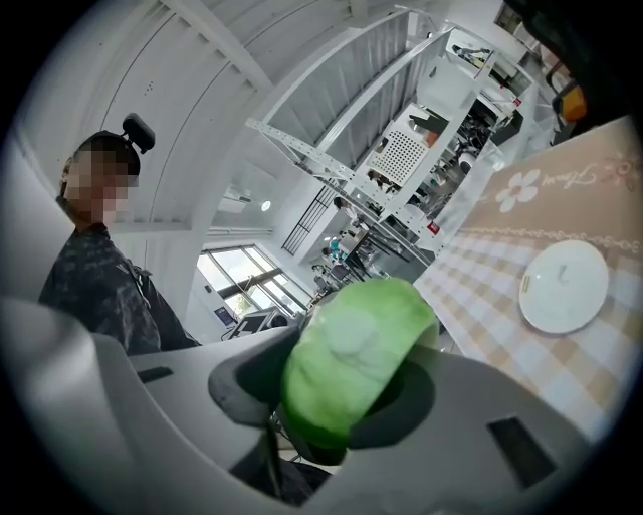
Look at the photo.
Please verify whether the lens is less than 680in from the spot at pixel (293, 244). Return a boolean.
True
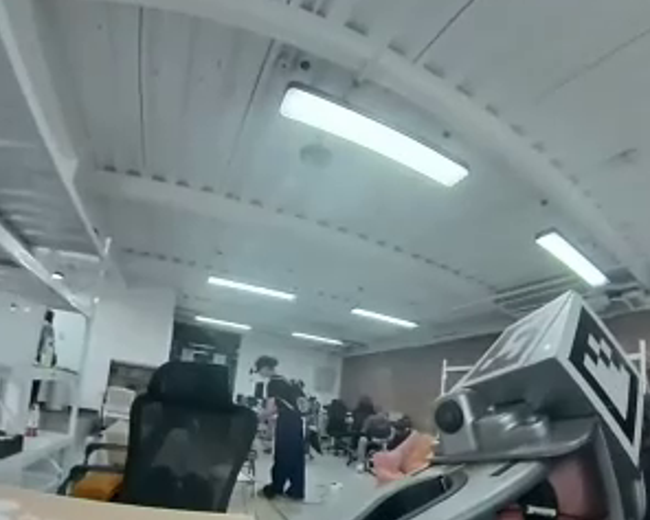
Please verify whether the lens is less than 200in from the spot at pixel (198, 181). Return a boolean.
True
